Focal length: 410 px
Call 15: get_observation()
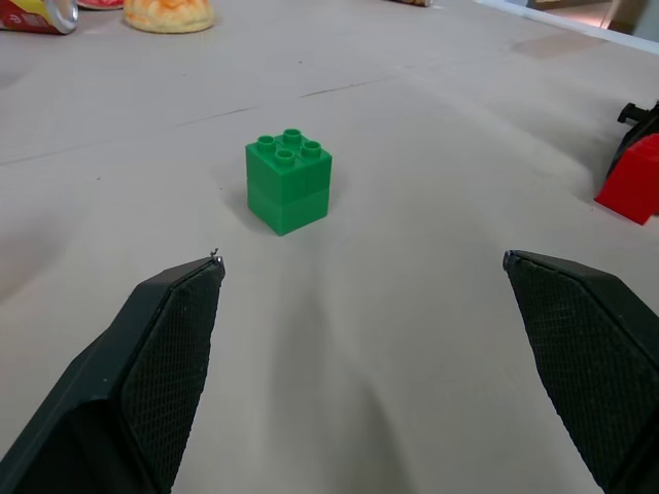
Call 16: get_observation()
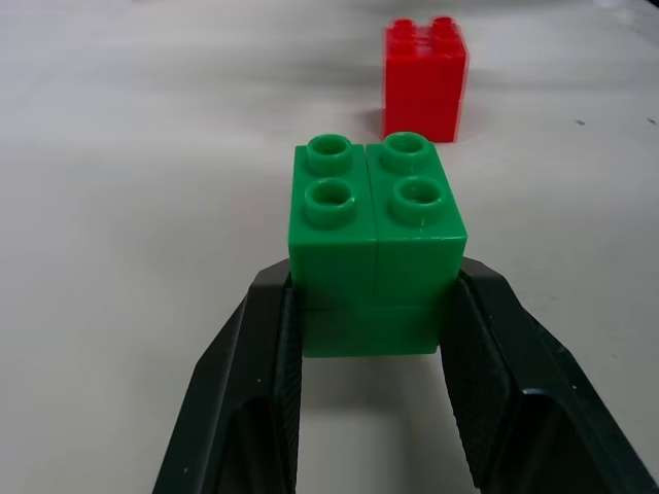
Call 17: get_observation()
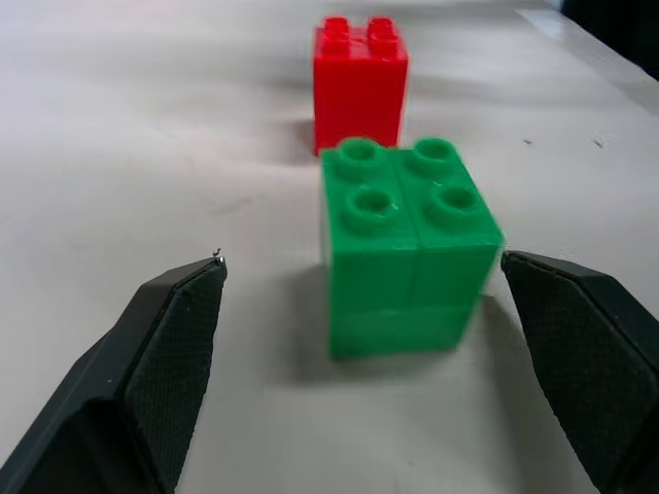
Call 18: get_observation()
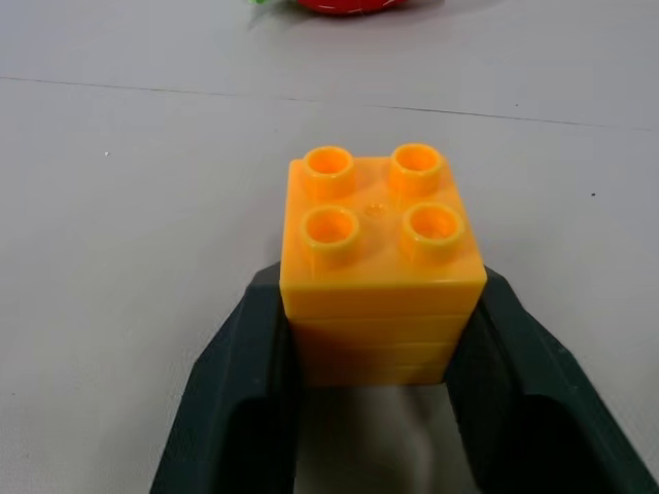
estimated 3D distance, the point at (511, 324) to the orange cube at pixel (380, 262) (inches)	0.9
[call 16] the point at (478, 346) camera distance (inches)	2.7
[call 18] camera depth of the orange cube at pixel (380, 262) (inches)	2.6
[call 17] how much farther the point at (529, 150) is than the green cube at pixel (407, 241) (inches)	3.2
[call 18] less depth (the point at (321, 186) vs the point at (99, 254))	point at (321, 186)
